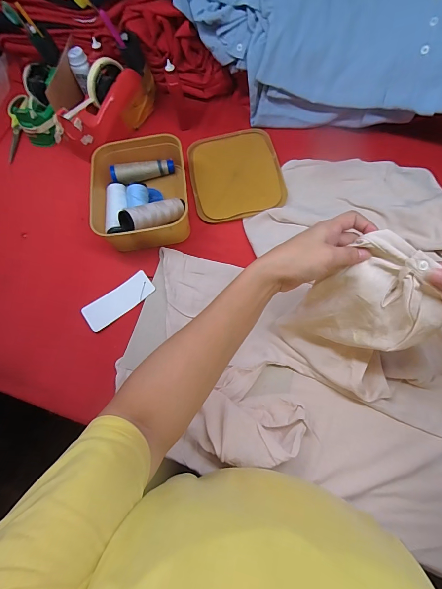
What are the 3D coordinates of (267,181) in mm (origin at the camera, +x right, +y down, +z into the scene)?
(86, -212, 568)

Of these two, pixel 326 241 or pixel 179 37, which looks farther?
pixel 179 37

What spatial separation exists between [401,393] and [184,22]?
27.84 inches

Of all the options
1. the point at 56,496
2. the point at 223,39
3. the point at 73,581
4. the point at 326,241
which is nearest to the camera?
the point at 73,581

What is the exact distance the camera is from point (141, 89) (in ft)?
2.011

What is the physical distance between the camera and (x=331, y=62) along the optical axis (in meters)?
0.509

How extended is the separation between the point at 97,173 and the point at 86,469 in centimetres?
48.3

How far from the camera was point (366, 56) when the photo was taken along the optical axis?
19.32 inches

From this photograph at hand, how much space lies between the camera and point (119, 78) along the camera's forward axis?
58.2 centimetres

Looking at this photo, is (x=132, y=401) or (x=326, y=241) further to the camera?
(x=326, y=241)

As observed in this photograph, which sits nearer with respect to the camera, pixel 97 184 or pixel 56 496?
pixel 56 496

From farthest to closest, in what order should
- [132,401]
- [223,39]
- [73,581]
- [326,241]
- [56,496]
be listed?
[223,39]
[326,241]
[132,401]
[56,496]
[73,581]

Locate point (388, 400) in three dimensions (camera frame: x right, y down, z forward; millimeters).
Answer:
(233, 147, 421)

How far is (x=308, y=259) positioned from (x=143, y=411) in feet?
0.712

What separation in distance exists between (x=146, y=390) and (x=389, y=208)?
469 millimetres

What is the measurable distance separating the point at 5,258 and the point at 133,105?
0.389 meters

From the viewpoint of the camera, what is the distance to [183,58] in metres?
0.603

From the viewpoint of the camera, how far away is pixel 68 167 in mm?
652

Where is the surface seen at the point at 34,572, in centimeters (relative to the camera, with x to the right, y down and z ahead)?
(-10.2, 15.2, 16.5)

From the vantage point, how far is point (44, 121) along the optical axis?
24.39 inches

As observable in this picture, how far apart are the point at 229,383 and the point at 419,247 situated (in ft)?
1.176

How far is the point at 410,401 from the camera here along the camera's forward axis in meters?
0.416

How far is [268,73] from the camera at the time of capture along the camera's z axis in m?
0.527
